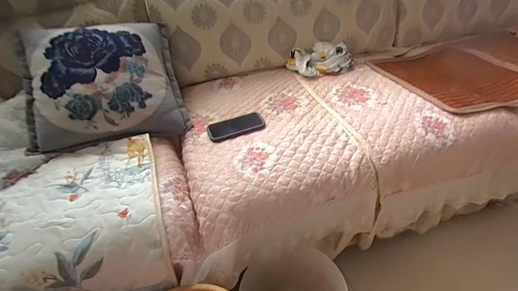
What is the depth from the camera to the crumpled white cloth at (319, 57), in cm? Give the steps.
Edge pixels: (285, 66), (352, 57)
True size across the view ≈ 24.4 cm
Size in pixels = √((352 - 285)² + (66 - 57)²) = 68 px
Focal length ≈ 280 px
Distance = focal length × true size / size in pixels = 280 × 24.4 / 68 = 100.5 cm
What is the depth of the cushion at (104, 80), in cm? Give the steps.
Edge pixels: (22, 88), (179, 88)
True size across the view ≈ 43.8 cm
Size in pixels = 179 - 22 = 157 px
Distance = focal length × true size / size in pixels = 280 × 43.8 / 157 = 78.1 cm
